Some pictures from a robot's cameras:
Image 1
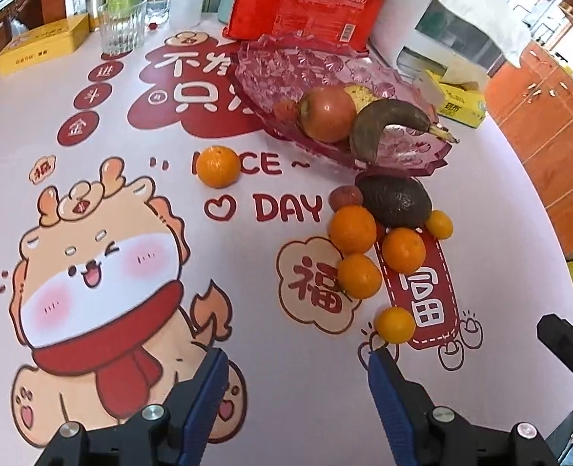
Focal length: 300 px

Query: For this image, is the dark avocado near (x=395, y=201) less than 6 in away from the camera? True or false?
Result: False.
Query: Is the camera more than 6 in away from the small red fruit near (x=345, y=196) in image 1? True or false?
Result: True.
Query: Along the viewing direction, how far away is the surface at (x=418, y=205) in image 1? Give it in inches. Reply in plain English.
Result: Measured from the camera, the surface at (x=418, y=205) in image 1 is 10.9 in away.
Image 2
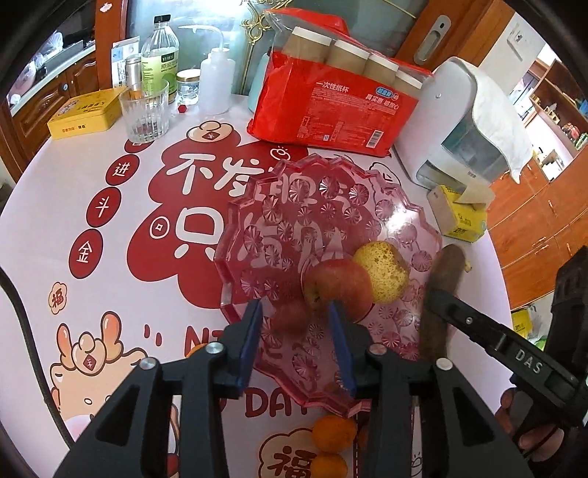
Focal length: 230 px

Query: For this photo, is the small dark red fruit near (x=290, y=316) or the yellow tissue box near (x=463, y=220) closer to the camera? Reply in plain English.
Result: In this photo, of the small dark red fruit near (x=290, y=316) and the yellow tissue box near (x=463, y=220), the one closer to the camera is the small dark red fruit.
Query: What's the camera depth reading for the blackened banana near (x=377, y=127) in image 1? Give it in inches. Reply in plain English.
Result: The camera sees the blackened banana near (x=377, y=127) in image 1 at a depth of 11.4 in.
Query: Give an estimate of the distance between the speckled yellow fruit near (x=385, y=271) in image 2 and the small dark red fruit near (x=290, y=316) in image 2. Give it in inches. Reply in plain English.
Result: The speckled yellow fruit near (x=385, y=271) in image 2 and the small dark red fruit near (x=290, y=316) in image 2 are 4.1 in apart.
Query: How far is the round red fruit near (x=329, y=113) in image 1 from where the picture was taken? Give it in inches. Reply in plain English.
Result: The round red fruit near (x=329, y=113) in image 1 has a depth from the camera of 11.9 in.
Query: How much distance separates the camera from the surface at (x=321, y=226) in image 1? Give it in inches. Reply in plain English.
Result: The camera's distance to the surface at (x=321, y=226) in image 1 comes out to 11.4 in.
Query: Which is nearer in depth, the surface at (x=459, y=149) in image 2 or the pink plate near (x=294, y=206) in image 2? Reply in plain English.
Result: Of the surface at (x=459, y=149) in image 2 and the pink plate near (x=294, y=206) in image 2, the shallower in depth is the pink plate near (x=294, y=206) in image 2.
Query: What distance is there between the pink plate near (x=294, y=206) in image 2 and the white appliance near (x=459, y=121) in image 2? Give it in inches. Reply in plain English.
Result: Taking depth into account, the pink plate near (x=294, y=206) in image 2 and the white appliance near (x=459, y=121) in image 2 are 13.0 in apart.
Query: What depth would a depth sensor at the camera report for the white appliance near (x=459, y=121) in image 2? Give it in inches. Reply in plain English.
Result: The distance from the camera to the white appliance near (x=459, y=121) in image 2 is 10.2 in.
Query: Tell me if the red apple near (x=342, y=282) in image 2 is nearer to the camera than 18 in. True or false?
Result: True.
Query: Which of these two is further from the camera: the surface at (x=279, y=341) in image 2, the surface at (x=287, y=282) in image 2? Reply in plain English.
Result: Of the surface at (x=279, y=341) in image 2 and the surface at (x=287, y=282) in image 2, the more remote from the camera is the surface at (x=287, y=282) in image 2.
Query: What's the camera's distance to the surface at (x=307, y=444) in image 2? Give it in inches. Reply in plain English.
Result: In camera coordinates, the surface at (x=307, y=444) in image 2 has a depth of 6.7 in.
